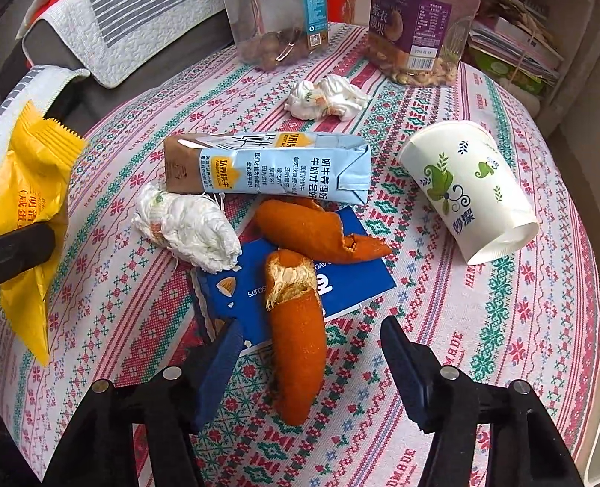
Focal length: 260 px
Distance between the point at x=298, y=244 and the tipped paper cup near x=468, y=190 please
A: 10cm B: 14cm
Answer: A
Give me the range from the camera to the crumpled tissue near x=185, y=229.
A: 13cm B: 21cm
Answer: A
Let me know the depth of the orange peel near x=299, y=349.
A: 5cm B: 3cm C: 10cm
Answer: C
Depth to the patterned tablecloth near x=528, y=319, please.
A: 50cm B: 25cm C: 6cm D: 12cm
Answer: D
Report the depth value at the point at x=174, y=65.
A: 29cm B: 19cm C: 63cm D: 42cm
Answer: C
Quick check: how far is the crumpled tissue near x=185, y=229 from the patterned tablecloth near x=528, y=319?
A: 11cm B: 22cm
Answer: B
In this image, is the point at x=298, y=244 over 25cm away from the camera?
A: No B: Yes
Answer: A
